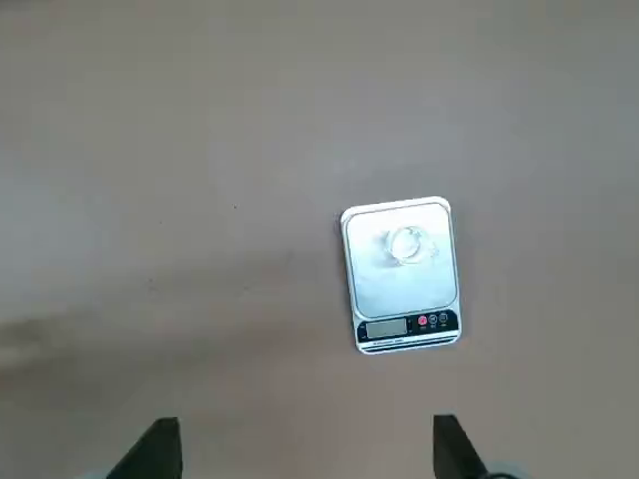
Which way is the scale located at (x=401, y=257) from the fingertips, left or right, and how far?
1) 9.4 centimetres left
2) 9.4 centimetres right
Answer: 2
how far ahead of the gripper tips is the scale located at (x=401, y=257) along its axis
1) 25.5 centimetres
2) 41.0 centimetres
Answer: 2
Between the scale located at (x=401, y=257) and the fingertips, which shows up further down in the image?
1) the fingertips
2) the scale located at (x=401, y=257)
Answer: 1
